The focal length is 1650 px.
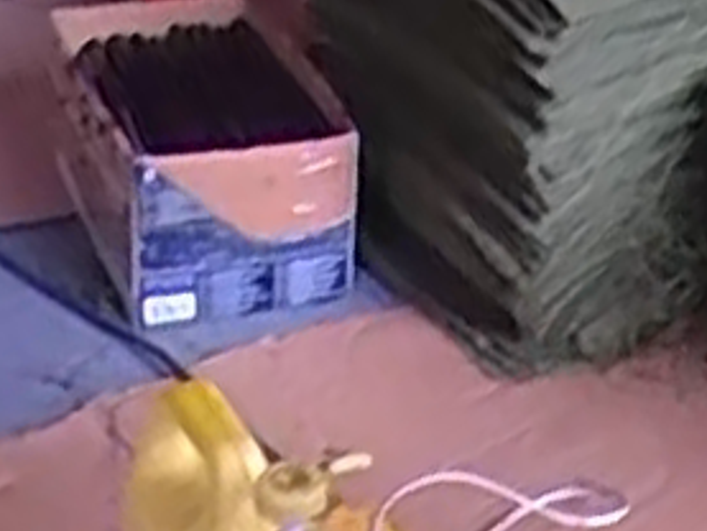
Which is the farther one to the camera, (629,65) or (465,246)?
(465,246)

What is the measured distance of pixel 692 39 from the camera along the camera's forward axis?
1092mm

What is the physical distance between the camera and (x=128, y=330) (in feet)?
3.971

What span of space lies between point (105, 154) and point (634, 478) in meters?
0.447

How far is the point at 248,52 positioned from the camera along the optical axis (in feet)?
4.679

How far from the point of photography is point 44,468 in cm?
106.8

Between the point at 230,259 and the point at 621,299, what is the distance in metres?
0.284

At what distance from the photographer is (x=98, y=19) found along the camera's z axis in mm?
1362

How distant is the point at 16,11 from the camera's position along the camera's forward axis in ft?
5.728

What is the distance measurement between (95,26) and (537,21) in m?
0.449

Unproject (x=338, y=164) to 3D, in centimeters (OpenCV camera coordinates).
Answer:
(-1.1, -7.3, 119.1)

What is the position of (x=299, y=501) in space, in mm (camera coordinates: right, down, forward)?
(-21, 94, 665)

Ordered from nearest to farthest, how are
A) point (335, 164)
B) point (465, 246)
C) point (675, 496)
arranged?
1. point (675, 496)
2. point (335, 164)
3. point (465, 246)

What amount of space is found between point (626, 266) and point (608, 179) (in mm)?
77

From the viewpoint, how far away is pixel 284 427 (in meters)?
1.112

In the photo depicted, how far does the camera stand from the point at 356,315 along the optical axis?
4.064ft

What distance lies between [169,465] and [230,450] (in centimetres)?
5.9

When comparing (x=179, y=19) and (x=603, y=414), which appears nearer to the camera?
(x=603, y=414)

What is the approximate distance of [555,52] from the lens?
105.3cm

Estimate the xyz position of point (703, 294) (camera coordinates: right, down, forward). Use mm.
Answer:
(251, 21, 1173)

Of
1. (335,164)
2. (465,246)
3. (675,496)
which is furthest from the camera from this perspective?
(465,246)

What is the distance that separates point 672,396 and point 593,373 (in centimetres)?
5.8
